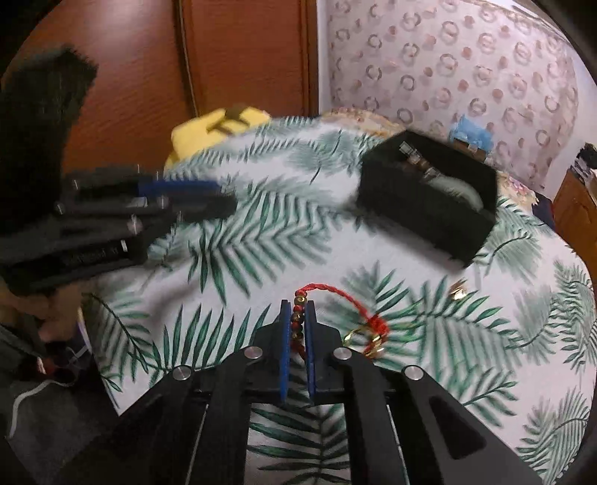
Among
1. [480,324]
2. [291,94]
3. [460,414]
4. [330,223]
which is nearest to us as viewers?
[460,414]

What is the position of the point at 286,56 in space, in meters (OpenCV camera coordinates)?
(-0.059, -1.002, 0.860)

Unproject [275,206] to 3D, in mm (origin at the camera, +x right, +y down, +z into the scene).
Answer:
(-22, -46, 229)

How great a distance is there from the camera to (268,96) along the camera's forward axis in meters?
0.94

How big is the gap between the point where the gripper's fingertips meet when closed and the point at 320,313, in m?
0.03

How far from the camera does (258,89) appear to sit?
34.53 inches

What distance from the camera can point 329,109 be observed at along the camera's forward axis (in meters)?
2.03

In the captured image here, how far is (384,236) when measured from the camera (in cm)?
19.4

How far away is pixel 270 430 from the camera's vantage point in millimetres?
101

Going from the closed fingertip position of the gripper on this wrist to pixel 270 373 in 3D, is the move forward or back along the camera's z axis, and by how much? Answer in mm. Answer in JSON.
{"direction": "back", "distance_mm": 55}

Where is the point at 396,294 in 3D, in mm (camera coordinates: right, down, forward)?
(73, 31, 156)

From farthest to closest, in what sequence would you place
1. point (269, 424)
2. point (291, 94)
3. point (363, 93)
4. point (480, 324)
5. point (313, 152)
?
point (363, 93) > point (291, 94) > point (313, 152) > point (480, 324) > point (269, 424)

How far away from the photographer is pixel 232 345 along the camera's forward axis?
0.14 metres

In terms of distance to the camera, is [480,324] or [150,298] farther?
[150,298]

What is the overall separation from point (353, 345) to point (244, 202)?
178 mm

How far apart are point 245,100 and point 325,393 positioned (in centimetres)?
110.4

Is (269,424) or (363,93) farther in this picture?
(363,93)

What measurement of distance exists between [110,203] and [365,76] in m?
2.27

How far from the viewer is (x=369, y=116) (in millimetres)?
1181

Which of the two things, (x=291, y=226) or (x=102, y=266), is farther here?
(x=291, y=226)

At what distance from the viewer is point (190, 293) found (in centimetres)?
16.5

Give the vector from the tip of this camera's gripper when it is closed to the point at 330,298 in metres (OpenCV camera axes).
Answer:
(0.022, -0.004, 0.029)

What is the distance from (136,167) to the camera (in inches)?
5.30

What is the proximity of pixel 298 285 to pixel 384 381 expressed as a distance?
10.5 centimetres

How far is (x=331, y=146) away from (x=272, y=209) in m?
0.17

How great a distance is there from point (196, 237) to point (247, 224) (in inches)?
2.03

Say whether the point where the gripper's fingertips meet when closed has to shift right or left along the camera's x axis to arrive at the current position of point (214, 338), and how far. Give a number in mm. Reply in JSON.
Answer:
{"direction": "left", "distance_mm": 57}
